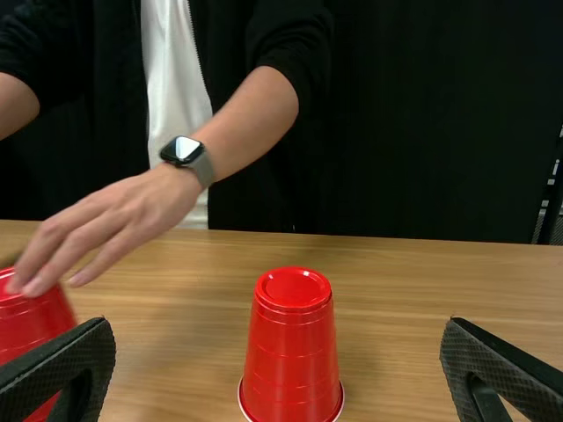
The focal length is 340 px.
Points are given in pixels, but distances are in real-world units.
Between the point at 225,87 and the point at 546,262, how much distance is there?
608 millimetres

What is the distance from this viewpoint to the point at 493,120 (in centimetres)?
77.0

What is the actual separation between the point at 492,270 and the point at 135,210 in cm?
51.9

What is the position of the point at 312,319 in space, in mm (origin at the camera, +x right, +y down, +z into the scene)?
(27, 80, 253)

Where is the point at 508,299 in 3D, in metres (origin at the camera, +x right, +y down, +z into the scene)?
(0.313, 0.117, 0.454)

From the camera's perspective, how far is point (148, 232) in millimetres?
313

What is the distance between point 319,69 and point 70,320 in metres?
0.430

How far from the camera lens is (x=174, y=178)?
1.130 ft

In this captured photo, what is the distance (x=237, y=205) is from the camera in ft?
2.228

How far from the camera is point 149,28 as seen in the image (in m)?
0.570

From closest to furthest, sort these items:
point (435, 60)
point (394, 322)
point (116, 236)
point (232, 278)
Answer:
point (116, 236) < point (394, 322) < point (232, 278) < point (435, 60)

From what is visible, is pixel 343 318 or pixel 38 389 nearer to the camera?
pixel 38 389

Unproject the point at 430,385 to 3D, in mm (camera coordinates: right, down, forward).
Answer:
(147, 164, 321)

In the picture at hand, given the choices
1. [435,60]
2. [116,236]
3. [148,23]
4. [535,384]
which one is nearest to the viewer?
[535,384]

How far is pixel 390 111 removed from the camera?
0.779 m

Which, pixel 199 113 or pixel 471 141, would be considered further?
pixel 471 141

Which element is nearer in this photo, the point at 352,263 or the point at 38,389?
the point at 38,389

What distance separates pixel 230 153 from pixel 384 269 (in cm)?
30.2

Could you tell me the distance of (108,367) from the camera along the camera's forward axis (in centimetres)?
9.3

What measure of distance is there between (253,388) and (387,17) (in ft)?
2.453

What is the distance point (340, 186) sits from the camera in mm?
841

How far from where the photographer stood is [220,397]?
308 millimetres

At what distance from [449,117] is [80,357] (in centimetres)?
86.1
